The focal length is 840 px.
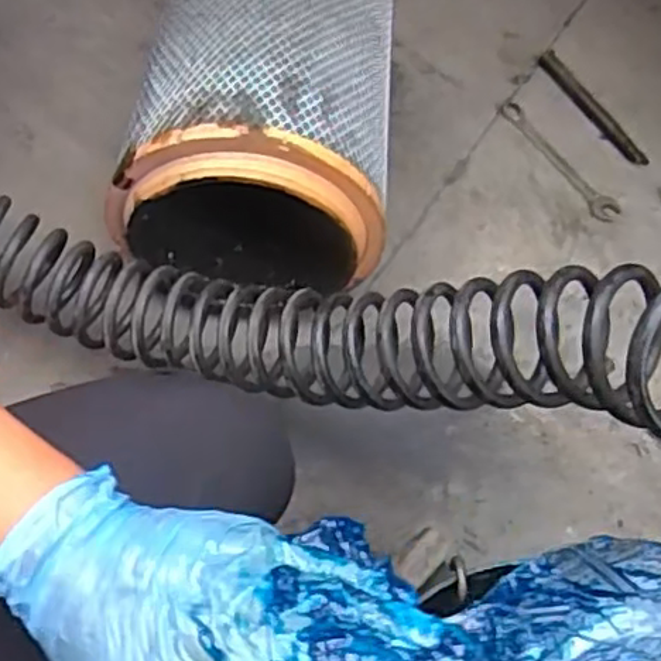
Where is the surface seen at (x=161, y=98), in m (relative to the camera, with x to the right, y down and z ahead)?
(-0.160, -0.221, 0.778)

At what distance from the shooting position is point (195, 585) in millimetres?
339

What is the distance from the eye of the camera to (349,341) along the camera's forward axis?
657 millimetres

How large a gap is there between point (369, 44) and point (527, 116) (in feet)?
1.230

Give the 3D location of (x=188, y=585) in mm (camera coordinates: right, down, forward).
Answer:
(-56, 100, 339)

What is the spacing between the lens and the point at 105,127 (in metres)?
1.044

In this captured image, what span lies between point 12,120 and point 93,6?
0.853ft

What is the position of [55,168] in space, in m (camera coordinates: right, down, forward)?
(-0.343, -0.202, 1.027)

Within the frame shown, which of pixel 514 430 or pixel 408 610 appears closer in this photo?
pixel 408 610

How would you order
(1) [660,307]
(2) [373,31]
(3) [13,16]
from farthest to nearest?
(3) [13,16] > (2) [373,31] > (1) [660,307]

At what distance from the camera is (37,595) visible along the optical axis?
34.4 cm

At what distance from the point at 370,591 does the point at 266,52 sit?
0.578m

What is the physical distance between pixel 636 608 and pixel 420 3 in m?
1.108

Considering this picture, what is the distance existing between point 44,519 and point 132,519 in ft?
0.118

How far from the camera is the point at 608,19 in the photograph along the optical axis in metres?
1.307

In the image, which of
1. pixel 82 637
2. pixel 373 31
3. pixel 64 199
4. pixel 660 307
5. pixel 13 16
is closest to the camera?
pixel 82 637

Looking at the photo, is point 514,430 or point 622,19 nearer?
point 514,430

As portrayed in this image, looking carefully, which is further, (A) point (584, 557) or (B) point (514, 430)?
(B) point (514, 430)

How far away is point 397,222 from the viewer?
1.032 metres

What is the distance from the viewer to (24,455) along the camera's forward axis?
1.204 feet

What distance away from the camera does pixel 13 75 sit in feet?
3.525

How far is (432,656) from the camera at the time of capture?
0.321m

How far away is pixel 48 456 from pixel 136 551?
6.0 centimetres
